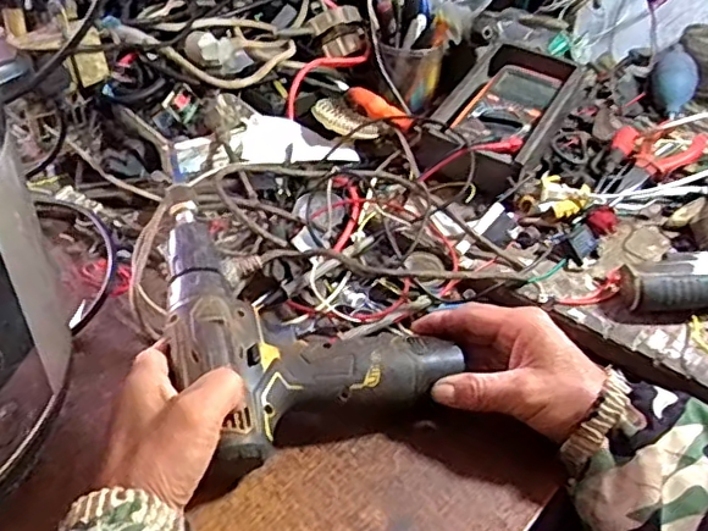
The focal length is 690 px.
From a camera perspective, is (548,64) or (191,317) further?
(548,64)

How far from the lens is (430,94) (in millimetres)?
878

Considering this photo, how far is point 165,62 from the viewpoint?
76.1 centimetres

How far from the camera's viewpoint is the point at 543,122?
28.09 inches

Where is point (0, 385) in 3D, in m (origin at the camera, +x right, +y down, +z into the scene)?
(-0.164, 0.056, 0.325)

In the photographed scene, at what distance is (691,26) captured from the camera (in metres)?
1.07

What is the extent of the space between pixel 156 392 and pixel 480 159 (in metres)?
0.40

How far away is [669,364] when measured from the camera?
1.714 ft

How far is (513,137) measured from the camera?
690 mm

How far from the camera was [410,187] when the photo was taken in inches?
26.08

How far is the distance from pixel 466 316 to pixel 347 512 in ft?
0.51

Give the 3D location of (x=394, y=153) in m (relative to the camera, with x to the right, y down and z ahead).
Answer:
(0.045, -0.122, 0.744)

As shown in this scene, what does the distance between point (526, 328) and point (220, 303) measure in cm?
20.9

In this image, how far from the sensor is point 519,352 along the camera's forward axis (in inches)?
18.37

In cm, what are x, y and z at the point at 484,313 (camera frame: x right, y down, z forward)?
(9.3, 3.4, 49.0)

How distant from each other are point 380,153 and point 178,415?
47.6 centimetres

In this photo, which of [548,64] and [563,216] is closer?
[563,216]

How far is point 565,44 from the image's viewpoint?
1.00 metres

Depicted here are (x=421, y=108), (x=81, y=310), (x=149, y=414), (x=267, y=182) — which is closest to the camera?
(x=149, y=414)

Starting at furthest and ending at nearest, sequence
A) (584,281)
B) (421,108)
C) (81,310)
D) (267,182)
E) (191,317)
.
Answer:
(421,108), (267,182), (584,281), (81,310), (191,317)

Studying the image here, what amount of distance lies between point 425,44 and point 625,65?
0.37 m

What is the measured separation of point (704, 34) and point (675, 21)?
0.06 metres

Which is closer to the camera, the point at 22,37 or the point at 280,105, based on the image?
the point at 22,37
